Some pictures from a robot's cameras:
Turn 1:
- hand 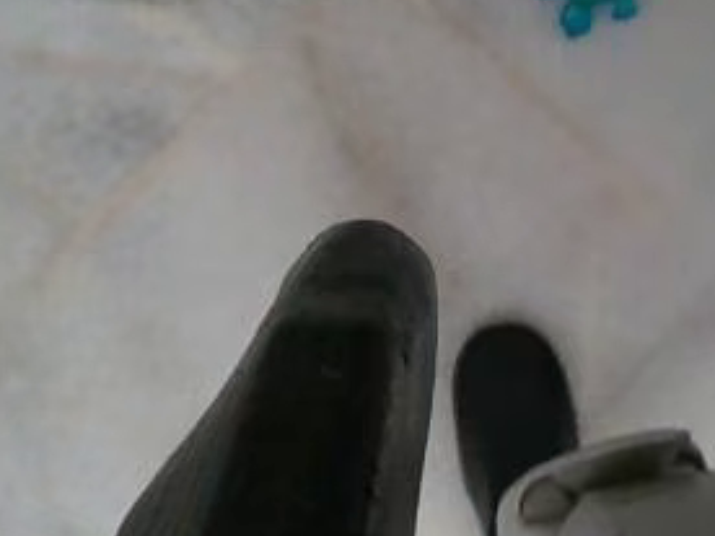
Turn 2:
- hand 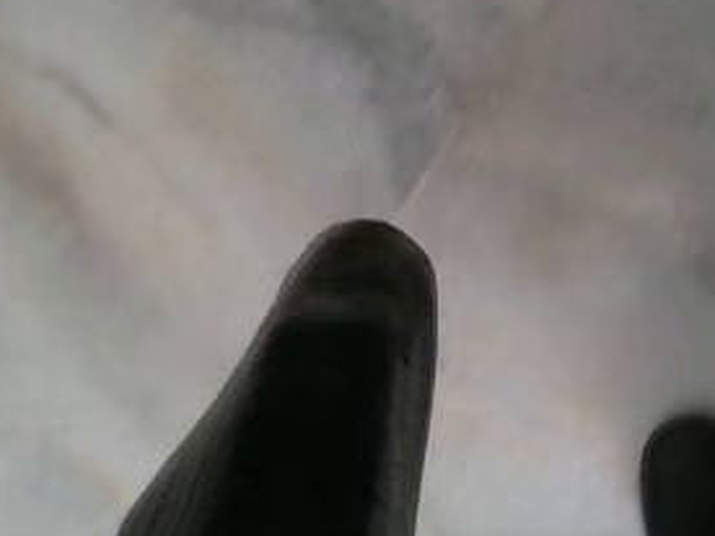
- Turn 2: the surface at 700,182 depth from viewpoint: 62.5 centimeters.
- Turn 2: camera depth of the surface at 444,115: 64.8 centimeters.
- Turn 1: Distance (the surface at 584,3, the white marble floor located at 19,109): 34.8 centimeters.
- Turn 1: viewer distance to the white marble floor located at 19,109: 67.8 centimeters.
